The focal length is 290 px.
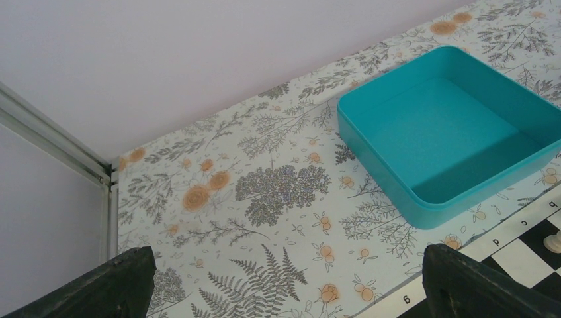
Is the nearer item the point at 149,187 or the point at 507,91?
the point at 507,91

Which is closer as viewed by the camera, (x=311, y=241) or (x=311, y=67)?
(x=311, y=241)

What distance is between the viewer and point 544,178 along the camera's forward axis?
1.030 feet

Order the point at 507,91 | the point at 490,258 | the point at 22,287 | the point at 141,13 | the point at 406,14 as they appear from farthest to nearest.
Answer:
the point at 406,14
the point at 141,13
the point at 507,91
the point at 22,287
the point at 490,258

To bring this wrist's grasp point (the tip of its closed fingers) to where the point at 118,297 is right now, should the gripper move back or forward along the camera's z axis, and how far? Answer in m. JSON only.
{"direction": "back", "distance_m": 0.018}

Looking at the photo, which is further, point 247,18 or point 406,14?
point 406,14

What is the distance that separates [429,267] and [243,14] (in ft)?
1.371

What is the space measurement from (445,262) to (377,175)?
0.269m

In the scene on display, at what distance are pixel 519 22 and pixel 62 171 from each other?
0.751 meters

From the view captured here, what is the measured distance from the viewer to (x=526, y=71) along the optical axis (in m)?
0.399

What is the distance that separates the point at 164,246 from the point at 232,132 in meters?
0.195

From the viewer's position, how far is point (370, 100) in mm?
403

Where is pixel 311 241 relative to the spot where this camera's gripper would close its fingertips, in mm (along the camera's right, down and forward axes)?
(33, 63, 240)

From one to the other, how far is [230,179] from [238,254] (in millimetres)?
110

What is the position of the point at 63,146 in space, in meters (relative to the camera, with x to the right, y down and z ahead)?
(-0.335, -0.018, 0.435)

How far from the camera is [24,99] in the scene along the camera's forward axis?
0.391 m

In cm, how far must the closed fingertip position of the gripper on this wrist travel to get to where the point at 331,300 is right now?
23.5

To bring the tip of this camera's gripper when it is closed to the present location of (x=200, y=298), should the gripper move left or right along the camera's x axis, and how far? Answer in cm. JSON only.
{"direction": "left", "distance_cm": 9.6}

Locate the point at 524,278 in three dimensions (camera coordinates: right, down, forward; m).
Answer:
(0.228, 0.113, 0.267)

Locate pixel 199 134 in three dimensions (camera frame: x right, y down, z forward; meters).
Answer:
(-0.138, -0.039, 0.480)

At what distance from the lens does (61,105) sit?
0.414 meters

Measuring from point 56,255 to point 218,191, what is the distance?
21.5 centimetres

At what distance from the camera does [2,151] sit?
347 millimetres

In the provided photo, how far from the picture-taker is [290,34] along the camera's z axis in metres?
0.461

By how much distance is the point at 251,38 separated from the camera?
1.453 feet

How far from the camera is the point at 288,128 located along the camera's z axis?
44.2cm

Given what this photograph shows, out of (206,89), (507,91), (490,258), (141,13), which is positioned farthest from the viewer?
(206,89)
